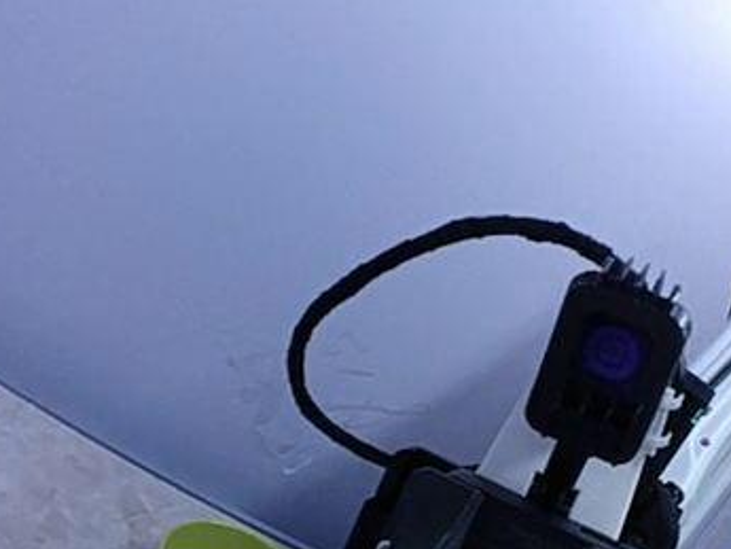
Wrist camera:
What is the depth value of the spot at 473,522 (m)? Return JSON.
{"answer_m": 0.209}
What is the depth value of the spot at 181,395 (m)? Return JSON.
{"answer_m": 0.719}
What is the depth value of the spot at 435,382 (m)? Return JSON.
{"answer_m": 0.689}
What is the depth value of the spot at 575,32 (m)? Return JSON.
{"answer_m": 0.620}
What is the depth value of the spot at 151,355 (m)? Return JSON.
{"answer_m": 0.716}
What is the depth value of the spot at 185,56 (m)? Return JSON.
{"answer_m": 0.663}
